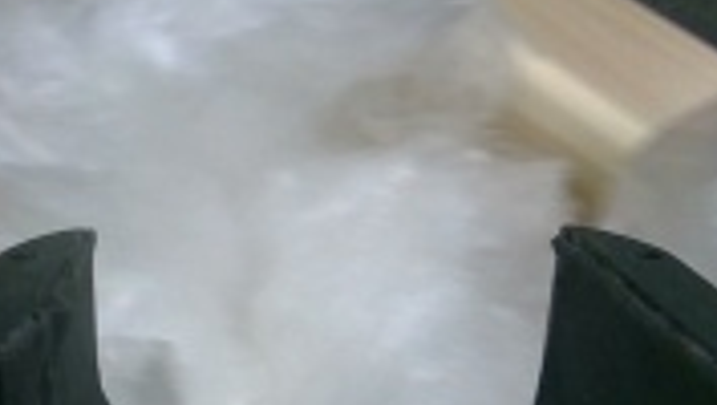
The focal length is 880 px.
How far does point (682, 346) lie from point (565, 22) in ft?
1.13

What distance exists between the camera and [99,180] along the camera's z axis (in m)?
0.14

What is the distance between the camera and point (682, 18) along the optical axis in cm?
138.5

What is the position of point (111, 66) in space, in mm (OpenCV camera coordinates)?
(-39, -21, 134)

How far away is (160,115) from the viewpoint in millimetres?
139

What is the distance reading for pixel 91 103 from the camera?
134 millimetres

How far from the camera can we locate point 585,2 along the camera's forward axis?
415 mm

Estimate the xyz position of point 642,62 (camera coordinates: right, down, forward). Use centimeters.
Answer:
(11.9, -5.9, 39.6)

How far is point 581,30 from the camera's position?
15.92 inches

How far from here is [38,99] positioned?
0.427 ft

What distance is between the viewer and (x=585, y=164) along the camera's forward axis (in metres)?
0.17

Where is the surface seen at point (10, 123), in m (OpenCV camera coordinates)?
(-0.053, -0.012, 0.129)

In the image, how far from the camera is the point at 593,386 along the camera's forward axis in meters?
0.09
